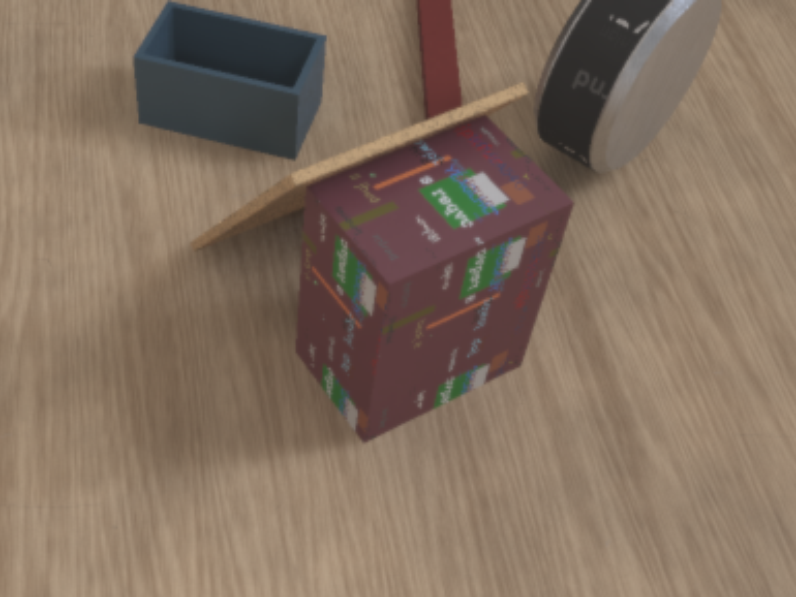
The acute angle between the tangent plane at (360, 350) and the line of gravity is 0 deg.
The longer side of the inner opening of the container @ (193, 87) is 2.5 in.
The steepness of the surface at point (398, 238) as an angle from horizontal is 0 deg.
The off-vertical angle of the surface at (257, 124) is 0 deg.
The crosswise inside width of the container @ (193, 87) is 1.3 in.
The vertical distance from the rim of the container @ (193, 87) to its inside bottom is 1.3 in.
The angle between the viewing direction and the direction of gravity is 41 deg.
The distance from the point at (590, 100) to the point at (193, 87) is 6.3 in.
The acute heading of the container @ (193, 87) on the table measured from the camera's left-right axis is 14 deg.
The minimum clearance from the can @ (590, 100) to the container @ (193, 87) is 3.6 in.
